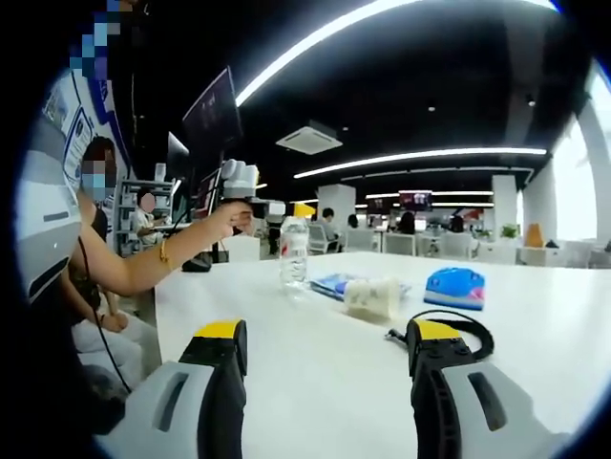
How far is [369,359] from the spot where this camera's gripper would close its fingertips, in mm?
118

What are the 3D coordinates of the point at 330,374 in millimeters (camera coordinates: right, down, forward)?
(7, 141, 169)

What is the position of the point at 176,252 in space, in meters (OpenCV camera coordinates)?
(-0.257, 0.034, 0.283)

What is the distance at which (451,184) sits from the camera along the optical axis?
457.4cm

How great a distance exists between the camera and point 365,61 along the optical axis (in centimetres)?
184.7

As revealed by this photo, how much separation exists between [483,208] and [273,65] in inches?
220.50

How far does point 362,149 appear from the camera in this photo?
4.413 metres

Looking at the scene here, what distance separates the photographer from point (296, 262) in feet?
1.370

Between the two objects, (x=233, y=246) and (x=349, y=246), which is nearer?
(x=233, y=246)

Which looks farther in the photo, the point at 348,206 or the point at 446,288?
the point at 348,206

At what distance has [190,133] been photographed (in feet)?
3.003

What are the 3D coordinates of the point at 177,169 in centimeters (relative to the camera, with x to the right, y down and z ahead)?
(-123.0, -53.1, 131.3)

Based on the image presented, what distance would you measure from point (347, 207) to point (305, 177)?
1.494 m

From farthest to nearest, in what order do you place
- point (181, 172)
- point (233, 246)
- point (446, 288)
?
point (233, 246) → point (181, 172) → point (446, 288)

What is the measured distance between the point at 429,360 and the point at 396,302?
0.913ft

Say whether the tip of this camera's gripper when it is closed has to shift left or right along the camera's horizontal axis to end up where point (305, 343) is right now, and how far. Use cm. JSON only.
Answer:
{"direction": "left", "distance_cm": 3.4}

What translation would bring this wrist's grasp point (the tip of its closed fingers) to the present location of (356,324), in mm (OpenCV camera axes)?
(39, 85, 160)

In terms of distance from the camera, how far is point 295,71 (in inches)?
83.12

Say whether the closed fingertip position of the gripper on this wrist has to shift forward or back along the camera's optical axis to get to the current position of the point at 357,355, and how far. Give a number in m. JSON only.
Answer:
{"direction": "forward", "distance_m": 0.077}

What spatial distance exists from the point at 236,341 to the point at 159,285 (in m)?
0.439

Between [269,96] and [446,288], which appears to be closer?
[446,288]

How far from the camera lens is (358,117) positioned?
3210 millimetres

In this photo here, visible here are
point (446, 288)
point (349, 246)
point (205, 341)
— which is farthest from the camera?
point (349, 246)

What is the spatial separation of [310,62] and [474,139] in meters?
3.489

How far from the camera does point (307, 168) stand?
546.6 cm

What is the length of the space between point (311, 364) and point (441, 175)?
575.6cm

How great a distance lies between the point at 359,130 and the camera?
363.8 centimetres
